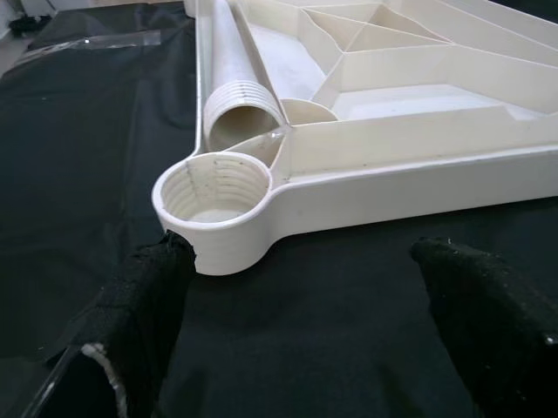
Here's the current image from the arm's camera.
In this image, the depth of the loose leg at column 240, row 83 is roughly 20.3 centimeters.
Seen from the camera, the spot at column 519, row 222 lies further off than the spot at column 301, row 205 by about 2.6 centimeters.
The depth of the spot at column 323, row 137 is 19.8 centimeters.
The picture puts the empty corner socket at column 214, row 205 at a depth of 19.3 centimeters.
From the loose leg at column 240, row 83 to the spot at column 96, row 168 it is 11.4 centimeters.
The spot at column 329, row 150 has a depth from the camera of 20.5 centimeters.
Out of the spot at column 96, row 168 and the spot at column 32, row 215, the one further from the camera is the spot at column 96, row 168.
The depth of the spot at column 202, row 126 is 20.0 centimeters.
